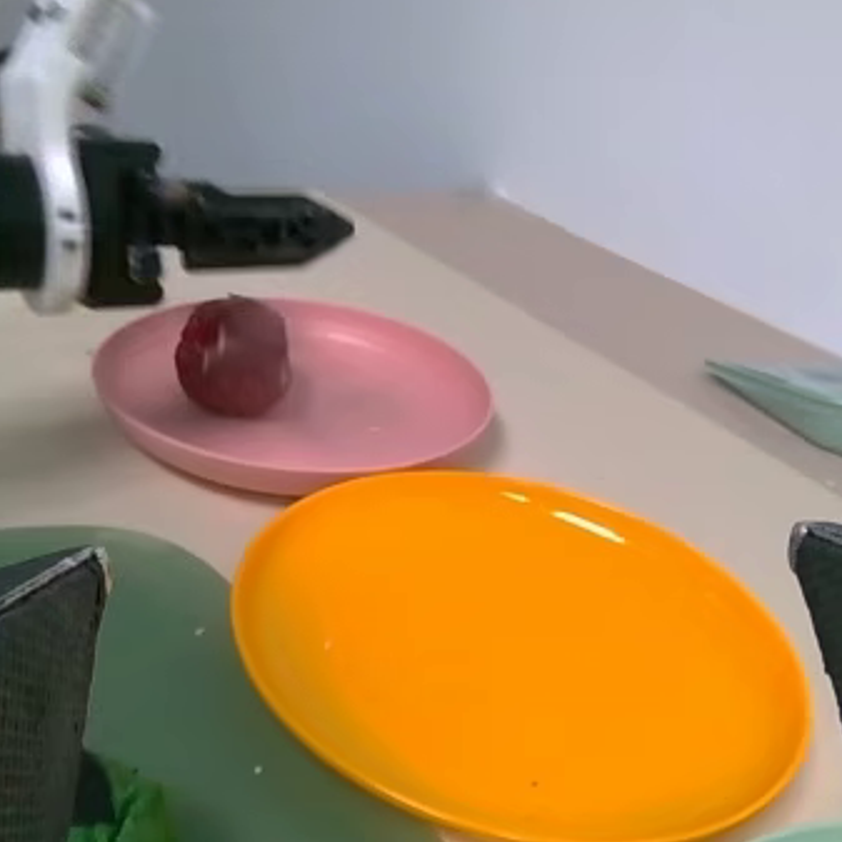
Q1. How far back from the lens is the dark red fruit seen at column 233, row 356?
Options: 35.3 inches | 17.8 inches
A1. 17.8 inches

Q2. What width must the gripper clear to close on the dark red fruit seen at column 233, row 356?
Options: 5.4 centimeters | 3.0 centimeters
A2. 5.4 centimeters

